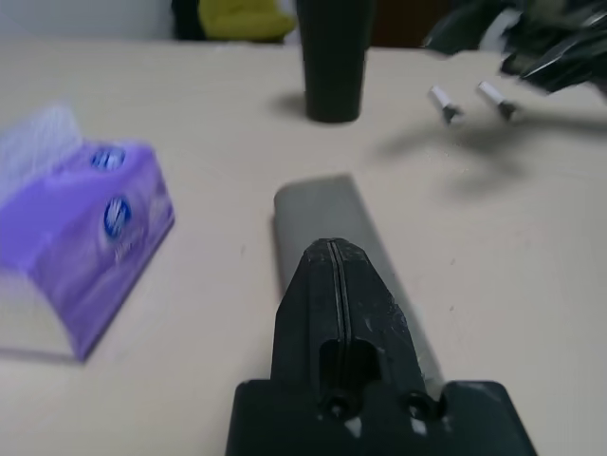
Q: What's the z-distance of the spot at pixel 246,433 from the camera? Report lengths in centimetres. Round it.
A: ~6 cm
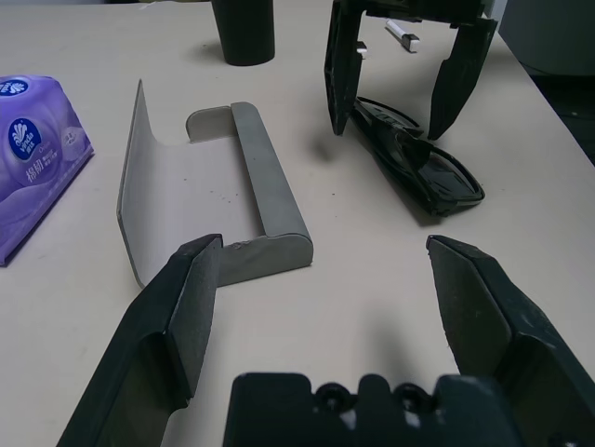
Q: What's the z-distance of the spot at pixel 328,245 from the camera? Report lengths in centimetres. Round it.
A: ~20 cm
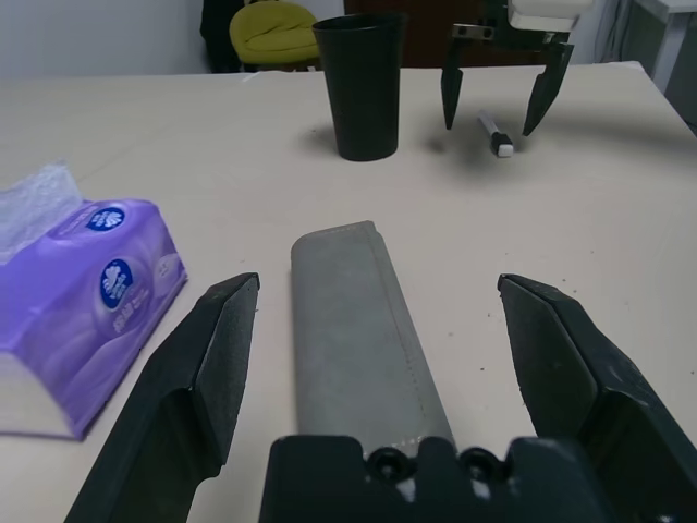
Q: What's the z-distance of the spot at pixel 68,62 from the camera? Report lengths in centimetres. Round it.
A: ~137 cm
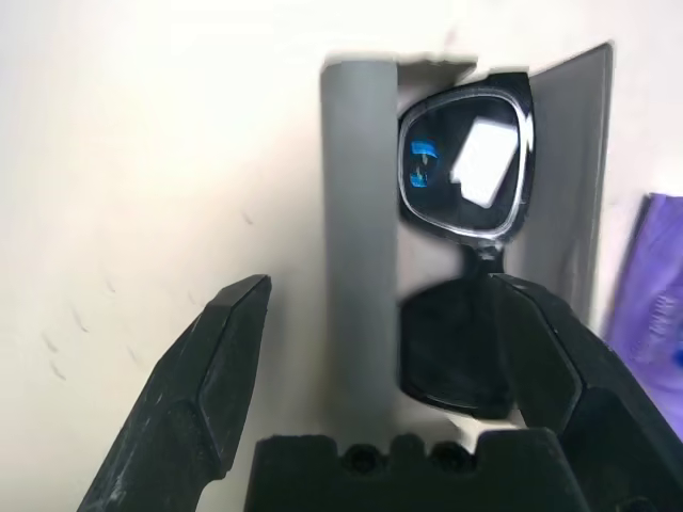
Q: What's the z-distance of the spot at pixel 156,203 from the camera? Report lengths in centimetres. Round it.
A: ~15 cm
